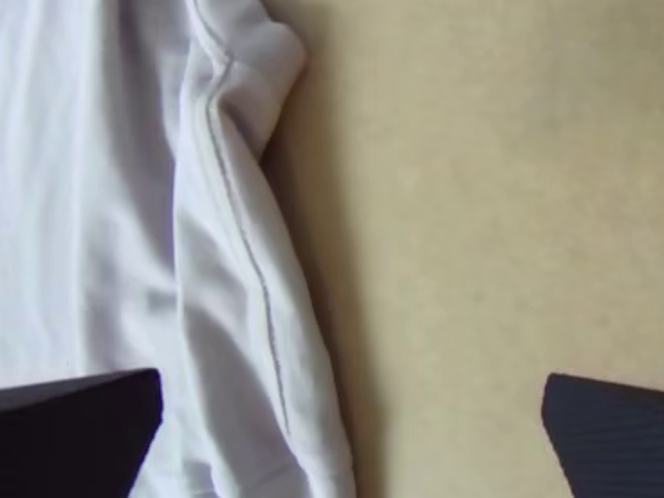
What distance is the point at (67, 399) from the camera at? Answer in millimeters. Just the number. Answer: 77
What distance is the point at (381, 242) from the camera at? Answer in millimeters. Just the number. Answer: 183
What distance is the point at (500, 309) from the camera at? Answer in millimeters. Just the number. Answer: 165
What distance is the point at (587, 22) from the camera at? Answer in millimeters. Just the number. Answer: 152
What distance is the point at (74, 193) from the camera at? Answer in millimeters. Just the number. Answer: 231
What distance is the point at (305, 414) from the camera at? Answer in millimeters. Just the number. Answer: 185
